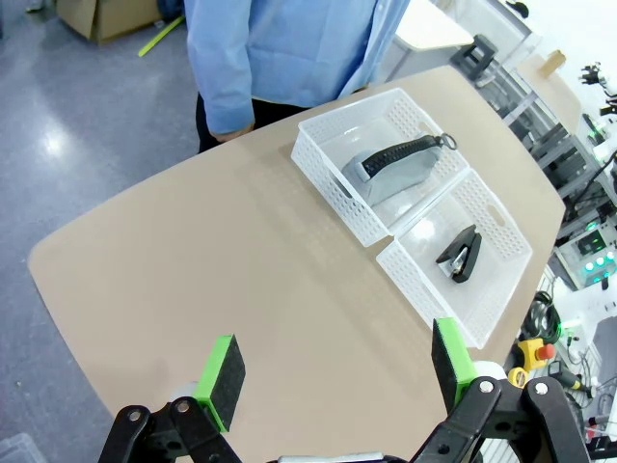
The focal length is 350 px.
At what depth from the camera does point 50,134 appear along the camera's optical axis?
1.291 metres

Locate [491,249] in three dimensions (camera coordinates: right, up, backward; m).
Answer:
(0.374, -0.025, -0.660)

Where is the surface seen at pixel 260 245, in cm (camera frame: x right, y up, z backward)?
(-6.9, -1.1, -47.8)

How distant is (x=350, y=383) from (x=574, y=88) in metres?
3.752

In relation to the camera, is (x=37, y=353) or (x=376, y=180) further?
(x=37, y=353)

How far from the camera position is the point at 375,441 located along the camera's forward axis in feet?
1.367

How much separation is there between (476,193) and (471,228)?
76mm

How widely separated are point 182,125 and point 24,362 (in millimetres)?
1277

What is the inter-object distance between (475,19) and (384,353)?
4.026 m

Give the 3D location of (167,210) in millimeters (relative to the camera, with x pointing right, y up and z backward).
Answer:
(-193, 36, -445)

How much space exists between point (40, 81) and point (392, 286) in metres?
2.041

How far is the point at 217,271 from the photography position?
439mm

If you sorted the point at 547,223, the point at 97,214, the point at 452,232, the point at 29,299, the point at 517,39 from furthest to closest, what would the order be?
1. the point at 517,39
2. the point at 29,299
3. the point at 547,223
4. the point at 452,232
5. the point at 97,214

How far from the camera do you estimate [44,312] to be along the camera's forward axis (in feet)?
3.317

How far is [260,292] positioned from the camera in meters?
0.449

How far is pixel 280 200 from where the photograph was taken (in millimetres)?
521

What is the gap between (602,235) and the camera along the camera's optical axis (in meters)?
1.796

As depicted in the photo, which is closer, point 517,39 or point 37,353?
point 37,353

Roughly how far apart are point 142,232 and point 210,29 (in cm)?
31.0

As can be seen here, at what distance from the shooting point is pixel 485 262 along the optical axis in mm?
640

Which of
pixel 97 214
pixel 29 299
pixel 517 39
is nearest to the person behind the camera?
pixel 97 214

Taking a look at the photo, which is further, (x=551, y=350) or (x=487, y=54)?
(x=487, y=54)

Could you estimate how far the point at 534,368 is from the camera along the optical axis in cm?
69.6
